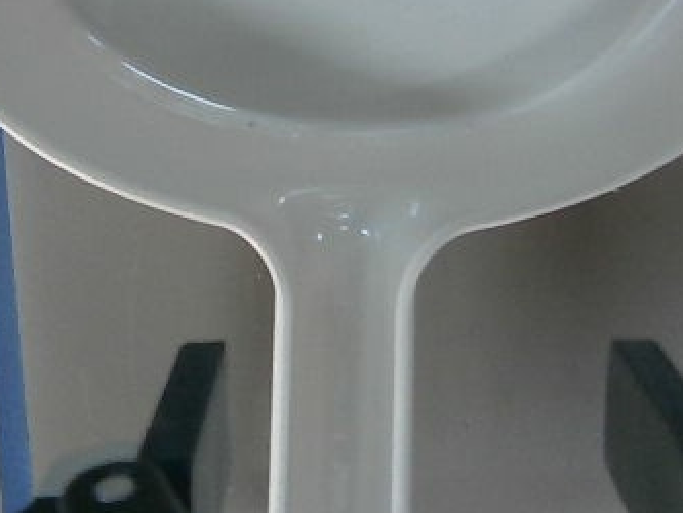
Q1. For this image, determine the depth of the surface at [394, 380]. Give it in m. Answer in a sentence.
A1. The camera sees the surface at [394, 380] at a depth of 0.178 m.

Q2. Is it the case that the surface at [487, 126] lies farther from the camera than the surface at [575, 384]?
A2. No

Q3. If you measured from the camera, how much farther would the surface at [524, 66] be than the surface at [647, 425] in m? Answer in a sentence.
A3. Along the optical axis, the surface at [524, 66] is offset behind the surface at [647, 425] by 0.092 m.

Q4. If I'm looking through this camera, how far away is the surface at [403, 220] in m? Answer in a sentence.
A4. The surface at [403, 220] appears at a camera distance of 0.196 m.

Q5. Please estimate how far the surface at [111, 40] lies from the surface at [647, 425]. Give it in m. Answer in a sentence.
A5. A string stretched from the surface at [111, 40] to the surface at [647, 425] would measure 0.159 m.

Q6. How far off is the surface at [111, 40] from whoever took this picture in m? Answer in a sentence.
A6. In this image, the depth of the surface at [111, 40] is roughly 0.233 m.

